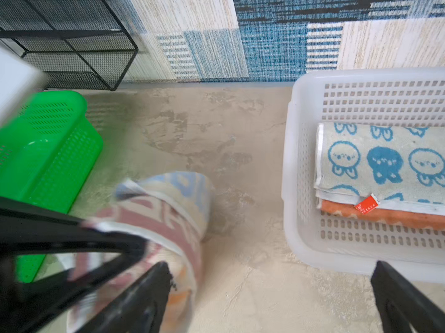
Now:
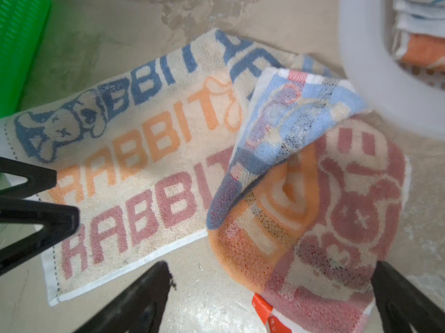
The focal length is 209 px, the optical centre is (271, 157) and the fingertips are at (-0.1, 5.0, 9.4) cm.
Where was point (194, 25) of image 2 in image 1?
[208, 173]
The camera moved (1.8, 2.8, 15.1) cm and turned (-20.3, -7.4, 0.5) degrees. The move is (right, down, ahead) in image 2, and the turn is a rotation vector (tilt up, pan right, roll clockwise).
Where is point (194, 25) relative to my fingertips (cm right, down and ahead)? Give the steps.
In image 1: (208, 173)
Lens distortion: small, but non-square pixels can throw off triangulation
Depth by eye ~ 23.3 cm
Right of the camera ~ -8.5 cm
Down from the camera ~ -13.8 cm
From the fingertips = (right, down, depth) - fingertips = (-8.5, -13.8, 23.3) - (-0.1, 5.0, 9.4) = (-8.4, -18.8, 13.9) cm
Between the fingers? no
